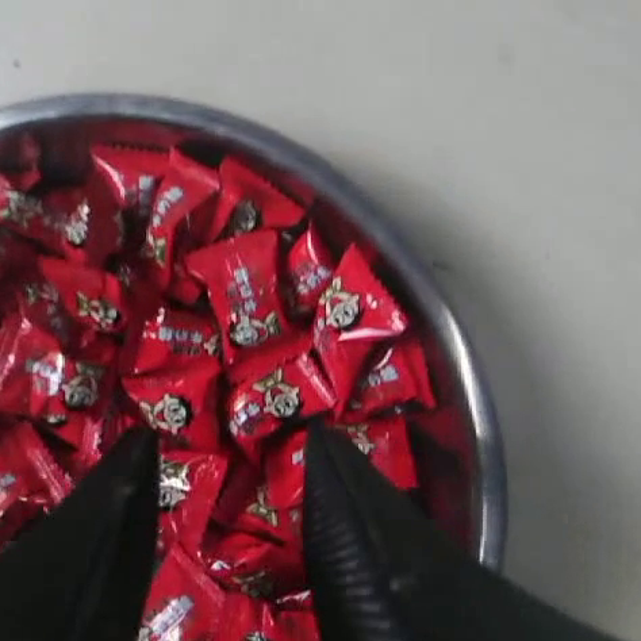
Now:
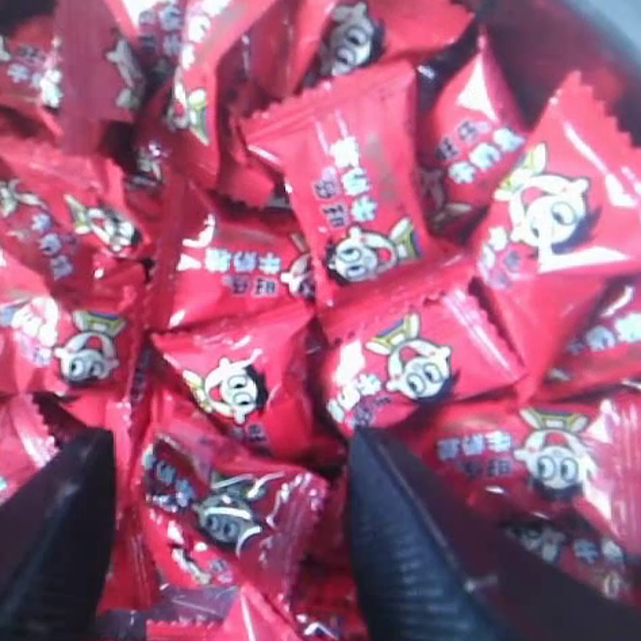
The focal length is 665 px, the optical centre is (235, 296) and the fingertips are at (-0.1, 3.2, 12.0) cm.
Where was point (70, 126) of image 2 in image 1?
[88, 254]
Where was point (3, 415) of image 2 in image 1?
[11, 435]
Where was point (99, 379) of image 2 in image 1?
[87, 406]
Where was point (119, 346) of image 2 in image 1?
[100, 386]
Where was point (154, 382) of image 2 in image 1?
[120, 410]
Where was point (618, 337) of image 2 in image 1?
[382, 378]
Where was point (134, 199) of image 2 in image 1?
[120, 295]
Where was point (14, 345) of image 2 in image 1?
[31, 384]
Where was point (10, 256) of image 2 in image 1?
[36, 328]
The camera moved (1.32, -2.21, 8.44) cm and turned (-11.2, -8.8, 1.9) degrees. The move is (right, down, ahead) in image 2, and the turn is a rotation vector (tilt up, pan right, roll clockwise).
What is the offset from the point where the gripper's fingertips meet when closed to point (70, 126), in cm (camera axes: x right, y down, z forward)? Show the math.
In image 1: (88, 254)
Lens distortion: small
With the camera's turn undone = (88, 254) rotated by (11.2, 8.8, -1.9) degrees = (186, 126)
Parallax in x = 186 - 70 = 116 px
Pixels from centre = 186 - 235 = -49 px
Depth = (focal length * move right - pixels from centre * move ahead) / parallax = (665 * 1.32 - (-49) * 8.44) / 116 = (877.8 - (-413.56)) / 116 = 1291.36 / 116 = 11.1 cm
Right of the camera = (x - centre x) * depth / focal length = (70 - 235) * 11.1 / 665 = -2.8 cm
Down from the camera = (y - centre y) * depth / focal length = (126 - 296) * 11.1 / 665 = -2.8 cm
Offset = (right, down, depth) - fingertips = (-2.8, -2.8, 11.1) - (-0.1, 3.2, 12.0) = (-2.7, -6.0, -0.9) cm
Is that point where the fingertips would close? no
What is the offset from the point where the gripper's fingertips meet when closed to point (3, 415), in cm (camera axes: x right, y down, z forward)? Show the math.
In image 1: (11, 435)
Lens distortion: small
With the camera's turn undone = (11, 435) rotated by (11.2, 8.8, -1.9) degrees = (126, 305)
Parallax in x = 126 - 3 = 123 px
Pixels from centre = 126 - 235 = -109 px
Depth = (focal length * move right - pixels from centre * move ahead) / parallax = (665 * 1.32 - (-109) * 8.44) / 123 = (877.8 - (-919.96)) / 123 = 1797.76 / 123 = 14.6 cm
Right of the camera = (x - centre x) * depth / focal length = (3 - 235) * 14.6 / 665 = -5.1 cm
Down from the camera = (y - centre y) * depth / focal length = (415 - 296) * 14.6 / 665 = 2.6 cm
Offset = (right, down, depth) - fingertips = (-5.1, 2.6, 14.6) - (-0.1, 3.2, 12.0) = (-5.0, -0.6, 2.6) cm
Is that point where the fingertips would close? no
